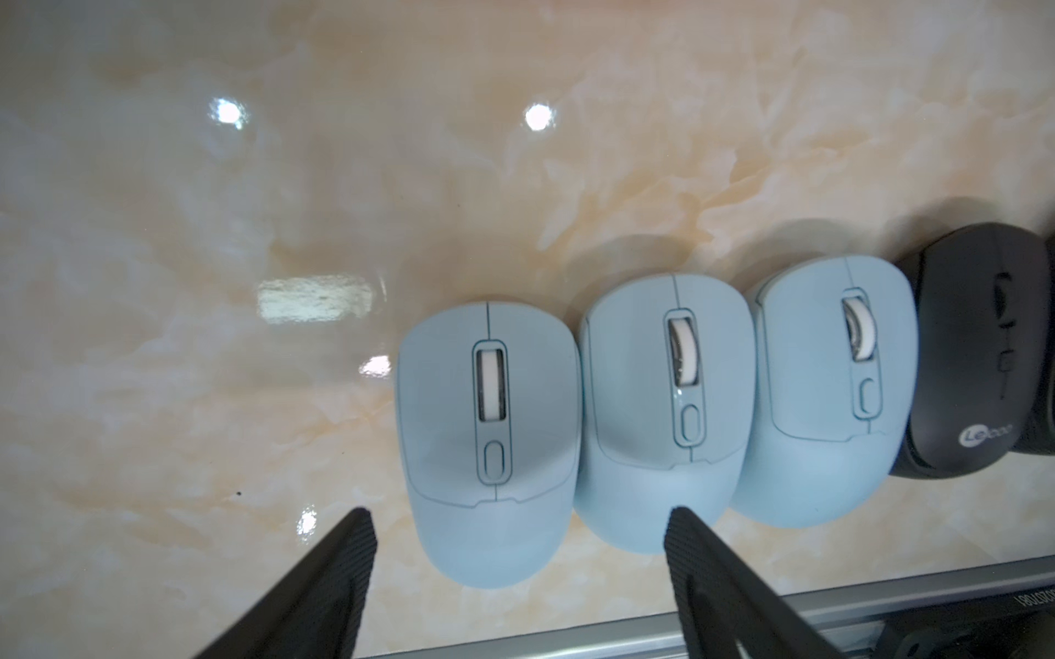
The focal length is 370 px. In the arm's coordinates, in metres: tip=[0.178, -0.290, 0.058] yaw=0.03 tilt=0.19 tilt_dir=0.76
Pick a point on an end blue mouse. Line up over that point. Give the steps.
End blue mouse: pixel (487, 439)
Going straight down, the gripper lands at: (516, 484)
Error right in the image: about -0.008 m
Error up in the image: about 0.012 m
Image right, in the arm's axes = (cos(yaw), sin(yaw)) = (cos(0.03), sin(0.03)) = (1.000, 0.030)
Image up, in the arm's axes = (-sin(yaw), cos(yaw)) = (-0.030, 1.000)
Move = error right * image right + error up * image up = -0.008 * (1.000, 0.030) + 0.012 * (-0.030, 1.000) = (-0.008, 0.012) m
Goal = tip + move = (0.178, -0.290) + (-0.008, 0.012) = (0.170, -0.278) m
Length of the move = sqrt((-0.008)^2 + 0.012^2) = 0.014 m
Already lined up (within 0.02 m)? 0.014 < 0.02, so yes
